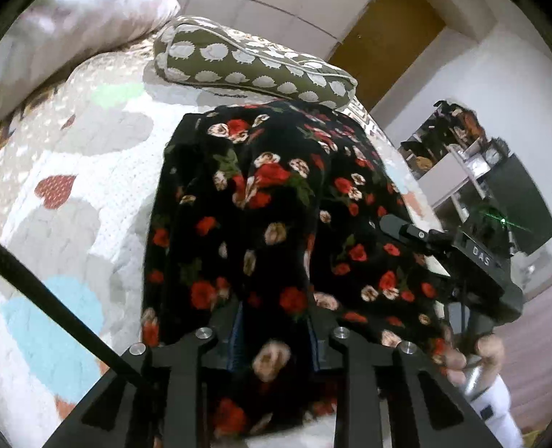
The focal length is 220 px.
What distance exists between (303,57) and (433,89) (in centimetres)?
263.1

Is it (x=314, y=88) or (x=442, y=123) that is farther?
(x=442, y=123)

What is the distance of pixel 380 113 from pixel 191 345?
11.052 ft

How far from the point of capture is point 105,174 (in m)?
0.157

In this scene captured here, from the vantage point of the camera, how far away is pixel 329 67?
379 millimetres

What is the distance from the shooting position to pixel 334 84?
0.380 meters

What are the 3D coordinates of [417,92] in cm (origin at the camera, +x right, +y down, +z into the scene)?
(178.9, -168.1, 203.3)

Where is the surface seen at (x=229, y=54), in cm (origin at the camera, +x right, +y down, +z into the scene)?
(-7.0, -26.5, 26.7)

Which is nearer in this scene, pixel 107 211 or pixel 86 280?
pixel 86 280

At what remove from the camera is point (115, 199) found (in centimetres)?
15.2

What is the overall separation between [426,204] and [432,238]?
1.497 feet

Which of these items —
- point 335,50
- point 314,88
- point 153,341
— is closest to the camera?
point 153,341

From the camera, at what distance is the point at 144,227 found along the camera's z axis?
6.10 inches

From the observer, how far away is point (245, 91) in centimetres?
34.7

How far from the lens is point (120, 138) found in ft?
0.607

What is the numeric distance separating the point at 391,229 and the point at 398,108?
307.9 centimetres

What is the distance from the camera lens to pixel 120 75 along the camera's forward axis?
24.2cm
